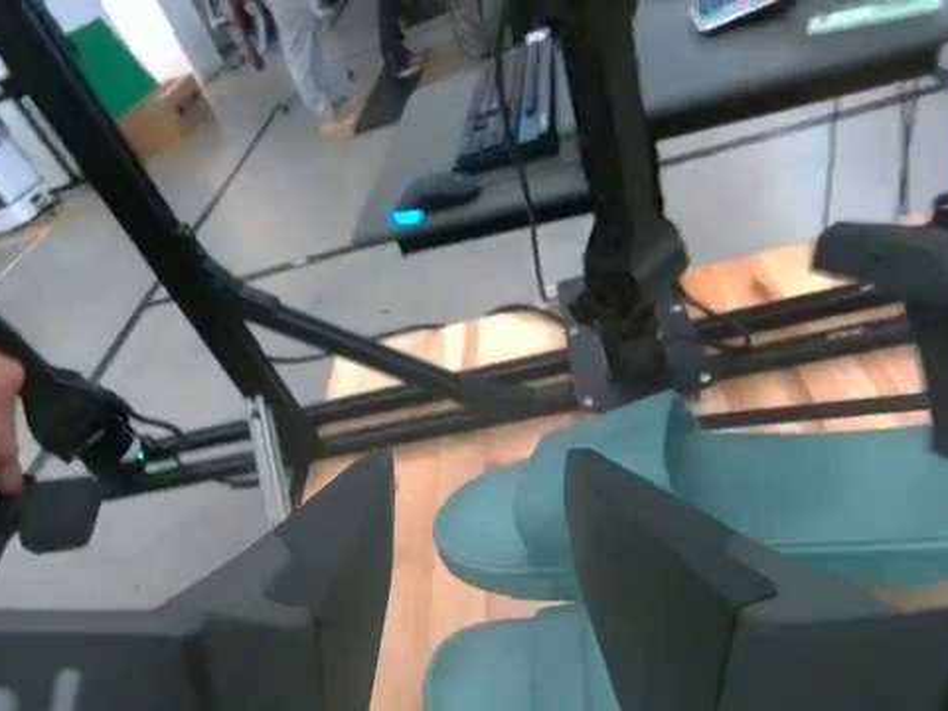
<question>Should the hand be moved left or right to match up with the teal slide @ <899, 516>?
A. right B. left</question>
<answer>A</answer>
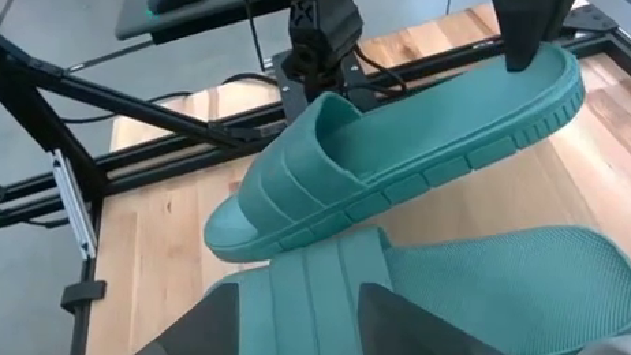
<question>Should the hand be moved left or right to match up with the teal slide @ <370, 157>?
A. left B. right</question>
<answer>B</answer>
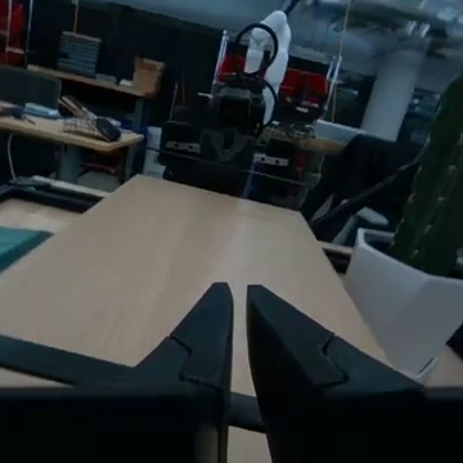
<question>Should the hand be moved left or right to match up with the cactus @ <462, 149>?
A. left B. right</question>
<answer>B</answer>
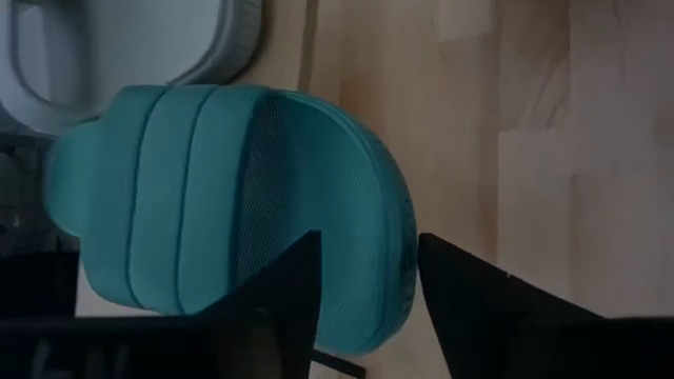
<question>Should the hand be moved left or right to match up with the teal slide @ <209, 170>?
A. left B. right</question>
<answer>A</answer>
